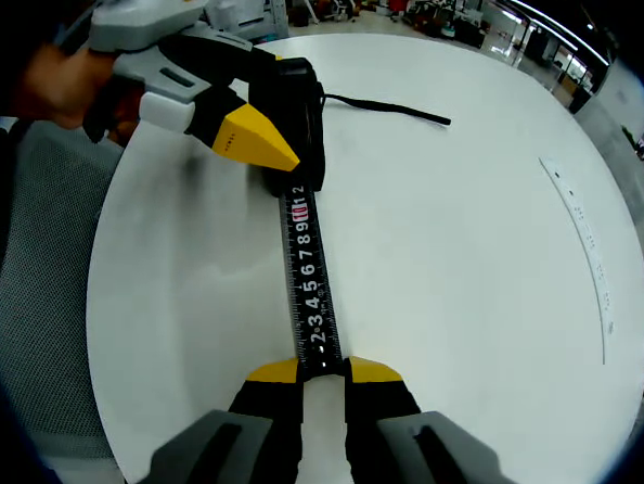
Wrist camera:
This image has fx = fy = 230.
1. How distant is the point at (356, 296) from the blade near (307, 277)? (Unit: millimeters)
35mm.
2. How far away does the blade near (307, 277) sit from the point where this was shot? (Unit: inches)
5in.
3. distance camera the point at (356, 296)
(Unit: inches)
5in.
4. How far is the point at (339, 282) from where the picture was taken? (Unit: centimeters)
14cm.
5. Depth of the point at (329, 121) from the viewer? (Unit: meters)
0.21m.
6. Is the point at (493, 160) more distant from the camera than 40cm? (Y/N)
N.
